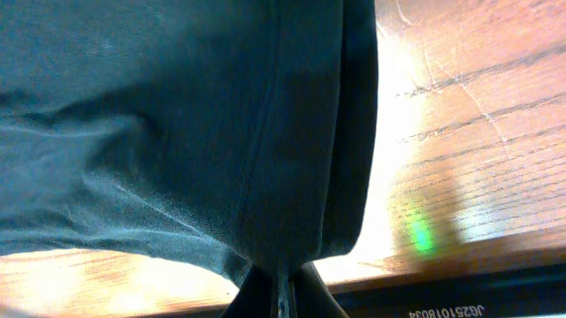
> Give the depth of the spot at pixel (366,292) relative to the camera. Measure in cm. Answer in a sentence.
Seen from the camera, the spot at pixel (366,292) lies at a depth of 22.6 centimetres.
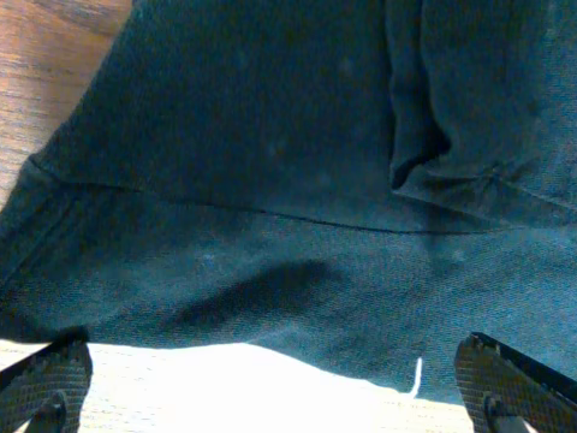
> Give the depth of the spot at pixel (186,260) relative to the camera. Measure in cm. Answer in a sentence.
Seen from the camera, the spot at pixel (186,260) lies at a depth of 11.1 centimetres.
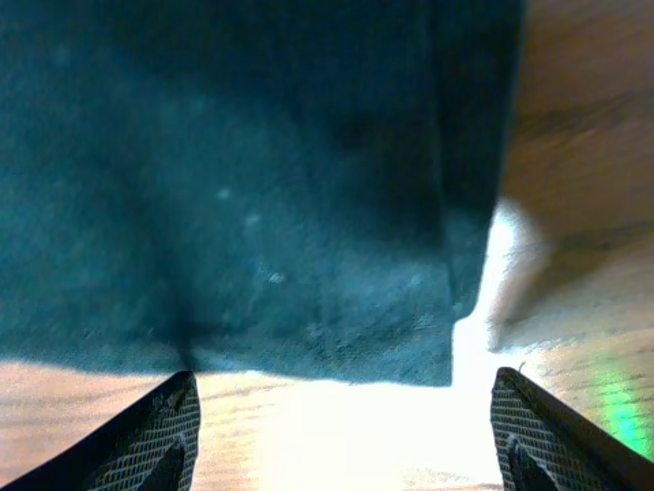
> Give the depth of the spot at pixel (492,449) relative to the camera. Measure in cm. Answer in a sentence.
Seen from the camera, the spot at pixel (492,449) lies at a depth of 12.9 centimetres.
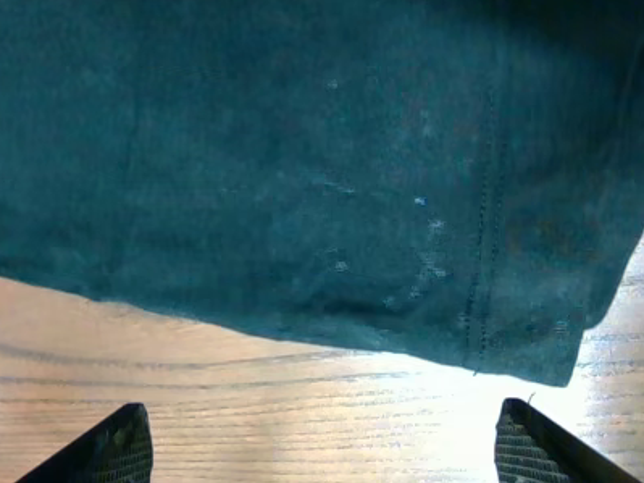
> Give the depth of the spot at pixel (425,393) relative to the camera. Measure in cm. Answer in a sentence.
Seen from the camera, the spot at pixel (425,393) lies at a depth of 16.1 centimetres.
